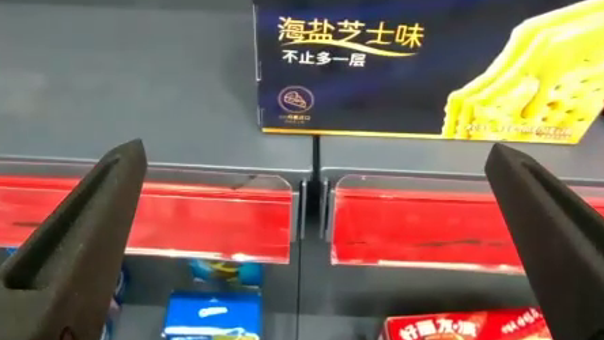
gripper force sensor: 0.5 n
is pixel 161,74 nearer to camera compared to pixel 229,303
Yes

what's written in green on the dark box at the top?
the writing on that box isn't green, it's gold and white.

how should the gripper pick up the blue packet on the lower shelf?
grip it gently by the sides so whatever's inside doesn't get crushed.

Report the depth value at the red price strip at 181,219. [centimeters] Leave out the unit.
21.8

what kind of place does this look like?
store shelves

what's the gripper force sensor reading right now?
it's reading 0.5 n.

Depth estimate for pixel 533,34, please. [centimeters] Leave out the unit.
18.0

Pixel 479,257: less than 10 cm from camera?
No

